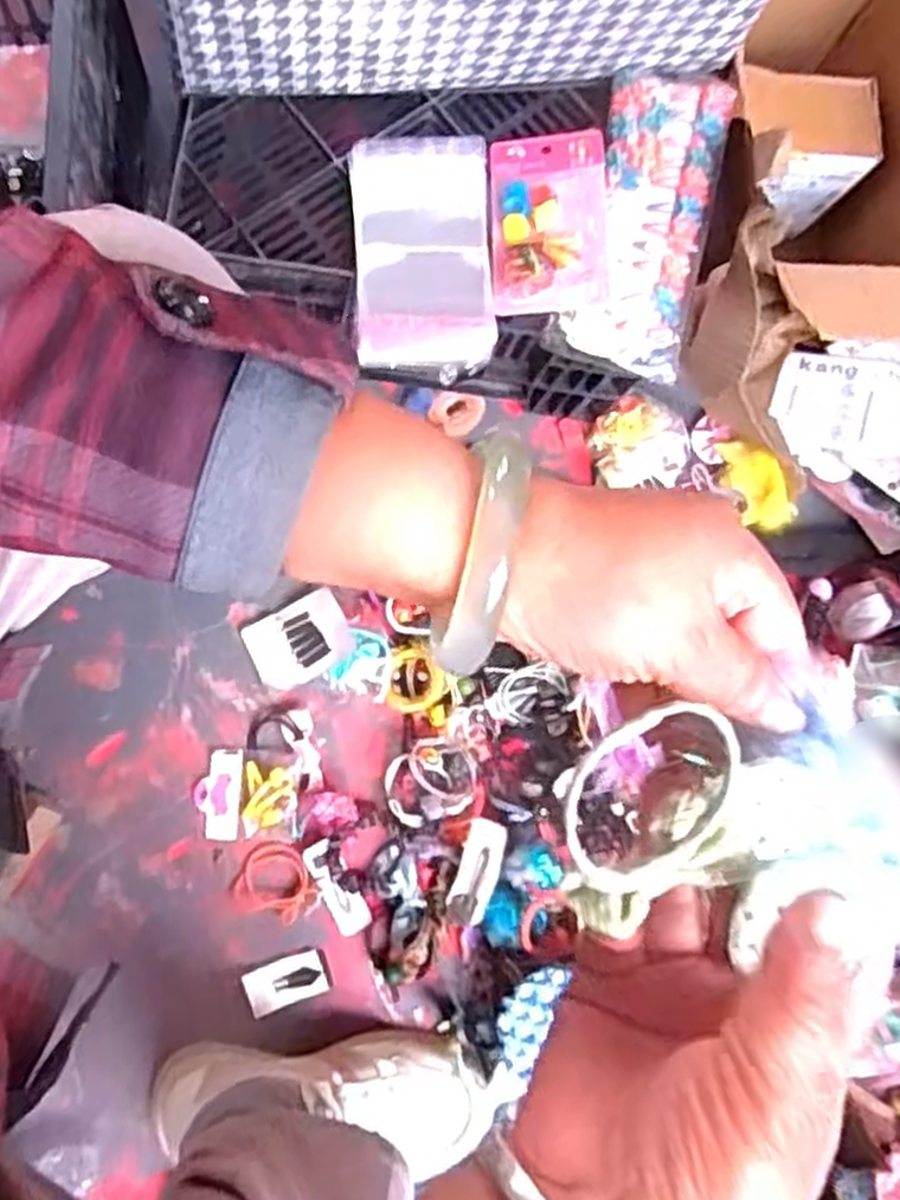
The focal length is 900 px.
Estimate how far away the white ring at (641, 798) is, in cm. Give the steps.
Endpoints: (677, 701), (677, 880)
Actual size ≈ 5.0 cm
Size in the image = 880 - 701 = 179 px
Distance from the camera = focal length × actual size / size in the image = 900 × 5.0 / 179 = 25.1 cm
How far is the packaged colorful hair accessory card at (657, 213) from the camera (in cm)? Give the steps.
Endpoints: (678, 79), (614, 369)
Actual size ≈ 21.1 cm
Size in the image = √((678 - 614)² + (369 - 79)²) = 297 px
Distance from the camera = focal length × actual size / size in the image = 900 × 21.1 / 297 = 63.9 cm
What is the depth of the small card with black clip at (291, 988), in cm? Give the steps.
Endpoints: (245, 997), (327, 967)
Actual size ≈ 6.8 cm
Size in the image = √((327 - 245)² + (997 - 967)²) = 87 px
Distance from the camera = focal length × actual size / size in the image = 900 × 6.8 / 87 = 70.3 cm
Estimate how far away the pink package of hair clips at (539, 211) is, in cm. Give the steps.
Endpoints: (545, 136), (551, 315)
Actual size ≈ 12.7 cm
Size in the image = √((551 - 545)² + (315 - 136)²) = 179 px
Distance from the camera = focal length × actual size / size in the image = 900 × 12.7 / 179 = 63.9 cm
